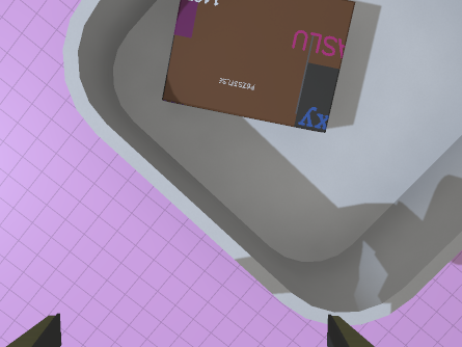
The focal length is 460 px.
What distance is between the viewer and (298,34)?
0.673 ft

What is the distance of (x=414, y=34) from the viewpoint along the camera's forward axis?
23.3 centimetres

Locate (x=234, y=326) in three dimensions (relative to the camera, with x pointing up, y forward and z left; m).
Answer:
(-0.084, 0.252, -0.002)

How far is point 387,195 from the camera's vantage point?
0.798ft

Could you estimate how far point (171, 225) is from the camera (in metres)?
0.24

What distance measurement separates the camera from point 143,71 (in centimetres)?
22.9

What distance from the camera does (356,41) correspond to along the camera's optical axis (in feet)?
0.76

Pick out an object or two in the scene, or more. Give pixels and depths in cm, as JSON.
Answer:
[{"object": "box", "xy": [256, 50], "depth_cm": 20.5}, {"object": "bin", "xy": [394, 112], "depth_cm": 23.8}]

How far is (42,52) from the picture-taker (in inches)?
8.98

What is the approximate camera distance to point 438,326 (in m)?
0.26
